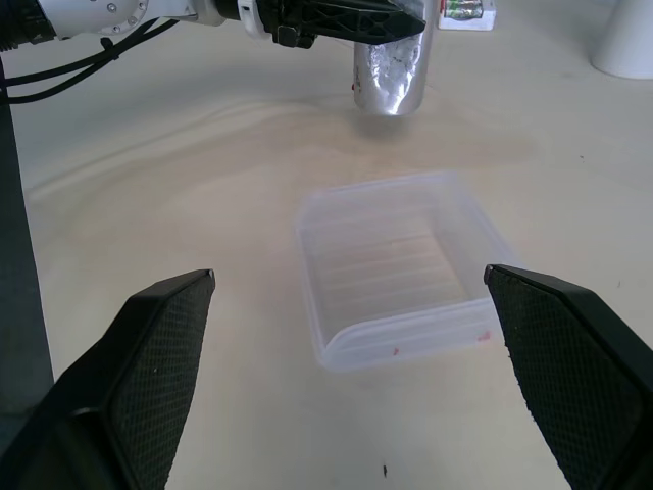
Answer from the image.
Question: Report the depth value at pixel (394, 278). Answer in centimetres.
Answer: 25.5 centimeters

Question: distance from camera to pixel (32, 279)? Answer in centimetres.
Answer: 27.8 centimeters

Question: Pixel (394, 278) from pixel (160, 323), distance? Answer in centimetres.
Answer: 20.0 centimeters

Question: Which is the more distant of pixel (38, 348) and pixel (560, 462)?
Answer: pixel (38, 348)

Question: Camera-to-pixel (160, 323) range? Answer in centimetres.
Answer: 7.0 centimeters

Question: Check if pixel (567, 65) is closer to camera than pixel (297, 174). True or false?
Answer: false

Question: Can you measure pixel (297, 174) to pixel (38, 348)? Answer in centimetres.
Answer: 21.9 centimeters

